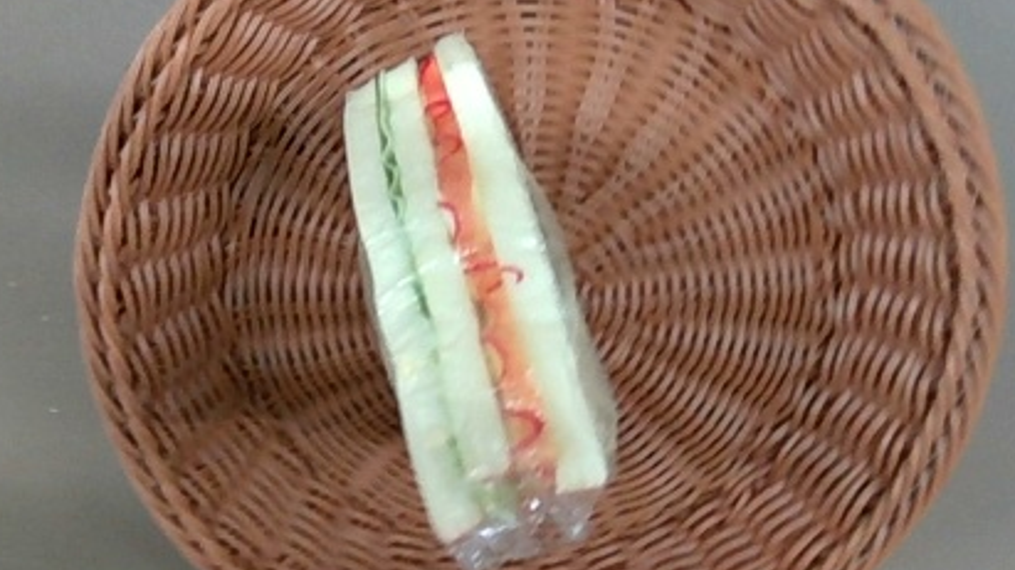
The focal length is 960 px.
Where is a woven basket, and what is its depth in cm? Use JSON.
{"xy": [742, 107], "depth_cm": 32.2}
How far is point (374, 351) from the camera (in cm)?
34.8
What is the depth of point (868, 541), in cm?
32.1
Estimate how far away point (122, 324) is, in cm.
31.4
